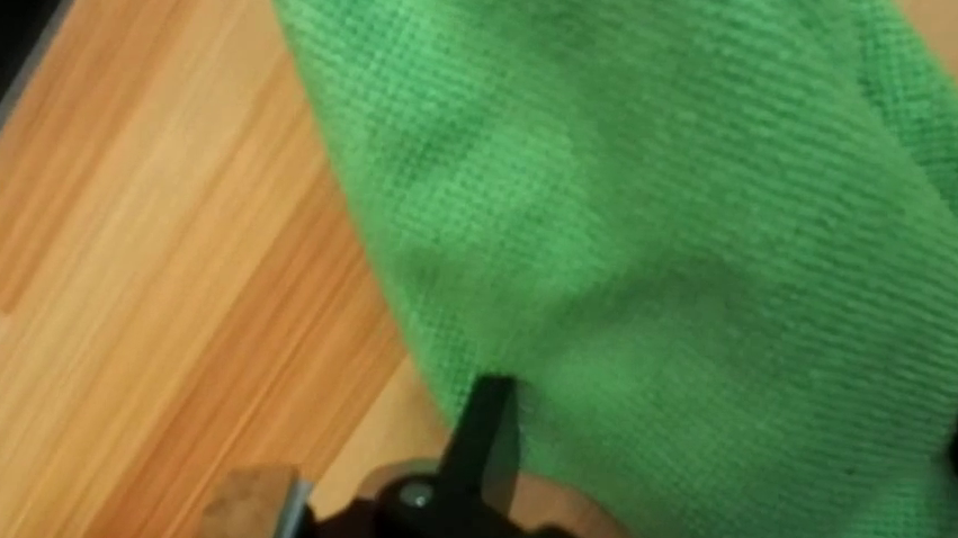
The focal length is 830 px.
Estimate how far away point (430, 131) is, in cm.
13.4
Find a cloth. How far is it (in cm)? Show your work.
Pixel: (700, 216)
Opposite edges: (521, 395), (938, 66)
Apparent size = sqrt((938 - 521)^2 + (395 - 66)^2) = 531 px
True size ≈ 9.2 cm
Depth = focal length * true size / apparent size = 830 * 9.2 / 531 = 14.4 cm
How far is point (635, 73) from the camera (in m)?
0.13
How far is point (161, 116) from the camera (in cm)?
13.9
